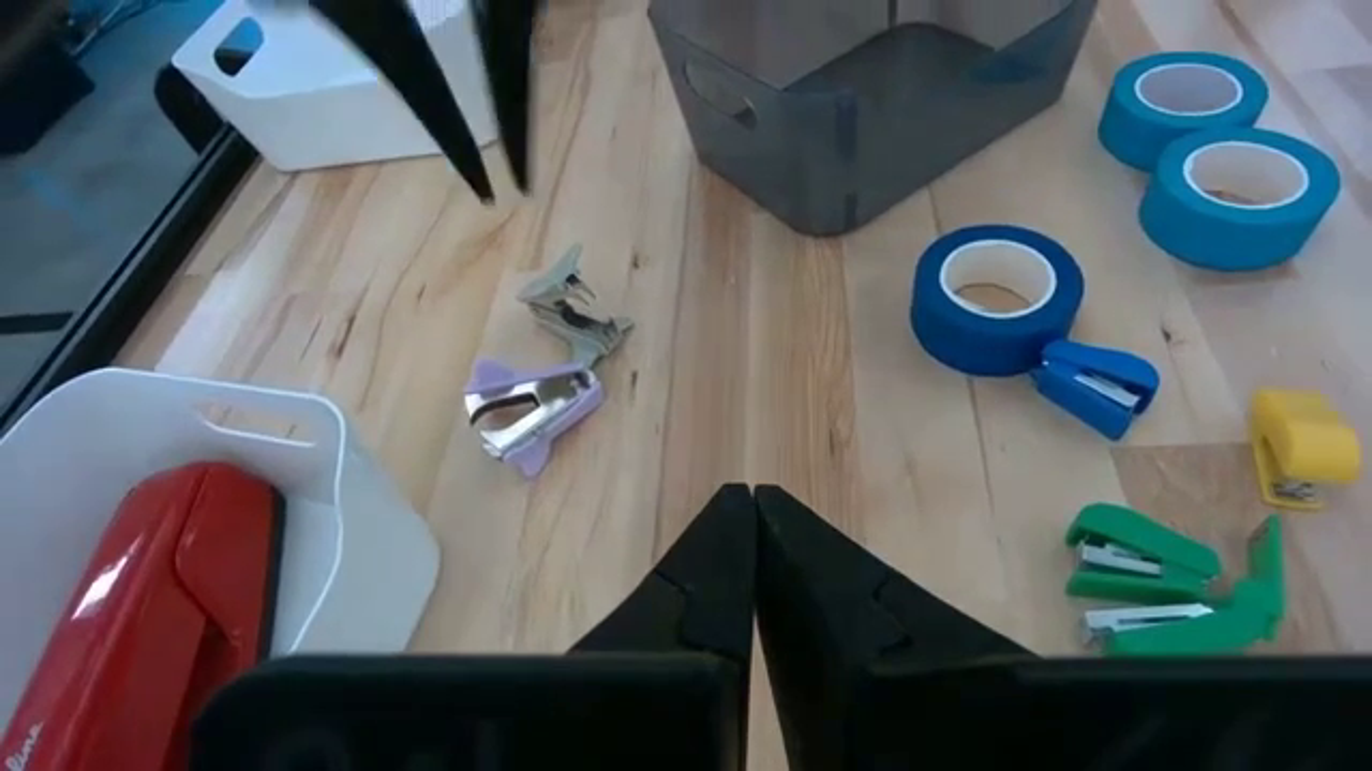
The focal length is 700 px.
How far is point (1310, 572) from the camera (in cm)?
21.0
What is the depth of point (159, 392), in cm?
24.9
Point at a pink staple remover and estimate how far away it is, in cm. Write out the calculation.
Position in the image: (549, 397)
Edge pixels: (530, 476), (534, 373)
Size in pixels = √((534 - 530)² + (476 - 373)²) = 103 px
Actual size ≈ 4.3 cm
Distance from the camera = focal length · actual size / size in pixels = 700 · 4.3 / 103 = 29.2 cm
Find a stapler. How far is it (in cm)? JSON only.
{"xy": [163, 622], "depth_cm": 22.4}
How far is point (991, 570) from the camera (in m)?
0.23
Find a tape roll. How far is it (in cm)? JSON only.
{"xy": [982, 341], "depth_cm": 26.1}
